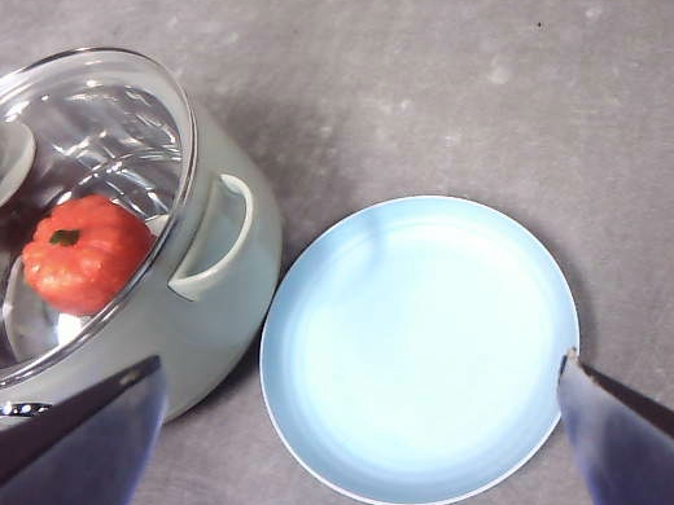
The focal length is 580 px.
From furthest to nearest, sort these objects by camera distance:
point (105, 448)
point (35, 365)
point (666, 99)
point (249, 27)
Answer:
point (249, 27)
point (666, 99)
point (35, 365)
point (105, 448)

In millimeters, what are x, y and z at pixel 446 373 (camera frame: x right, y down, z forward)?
(69, 76, 362)

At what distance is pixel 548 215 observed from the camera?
1.275 feet

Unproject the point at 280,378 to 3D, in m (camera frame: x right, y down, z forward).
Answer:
(-0.037, 0.084, 0.387)

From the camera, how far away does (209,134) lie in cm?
35.9

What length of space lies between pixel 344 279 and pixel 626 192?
7.76 inches

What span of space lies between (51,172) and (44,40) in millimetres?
355

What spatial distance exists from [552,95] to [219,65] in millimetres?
320

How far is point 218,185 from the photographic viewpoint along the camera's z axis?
1.124ft

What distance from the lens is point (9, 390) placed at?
31.0 cm

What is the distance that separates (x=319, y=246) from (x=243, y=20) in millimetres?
309

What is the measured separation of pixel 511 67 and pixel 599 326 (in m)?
0.221

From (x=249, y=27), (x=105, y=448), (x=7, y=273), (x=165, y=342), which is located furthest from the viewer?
(x=249, y=27)

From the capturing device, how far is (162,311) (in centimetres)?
32.3

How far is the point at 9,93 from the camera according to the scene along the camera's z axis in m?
0.417

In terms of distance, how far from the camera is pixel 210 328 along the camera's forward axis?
0.358 m

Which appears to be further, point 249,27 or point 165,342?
point 249,27

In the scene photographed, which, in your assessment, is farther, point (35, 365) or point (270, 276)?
point (270, 276)

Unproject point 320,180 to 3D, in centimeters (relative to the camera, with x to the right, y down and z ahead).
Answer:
(-1.3, -5.8, 47.1)

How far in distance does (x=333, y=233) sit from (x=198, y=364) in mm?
127

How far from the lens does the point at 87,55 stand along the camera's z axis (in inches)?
15.85

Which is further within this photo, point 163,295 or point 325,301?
point 325,301

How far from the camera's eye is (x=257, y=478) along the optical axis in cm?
37.8
